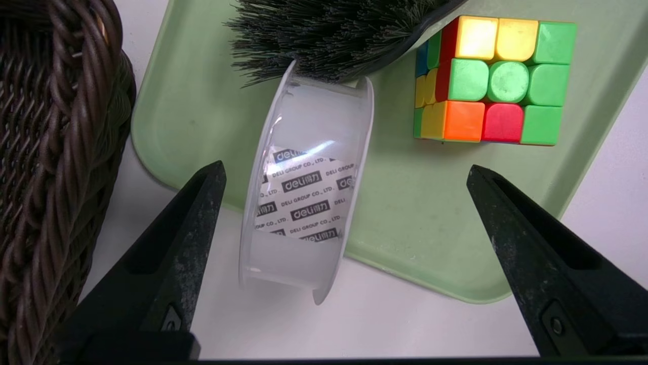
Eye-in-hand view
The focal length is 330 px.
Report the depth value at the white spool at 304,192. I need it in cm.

Around 11.3 centimeters.

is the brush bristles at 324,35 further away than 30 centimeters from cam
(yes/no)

no

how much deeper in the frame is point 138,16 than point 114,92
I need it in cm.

Roughly 4.1 centimeters farther from the camera.

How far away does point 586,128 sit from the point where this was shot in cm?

It's roughly 20.6 centimeters from the lens.

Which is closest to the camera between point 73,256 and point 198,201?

The nearer one is point 198,201.

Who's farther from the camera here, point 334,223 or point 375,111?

point 375,111

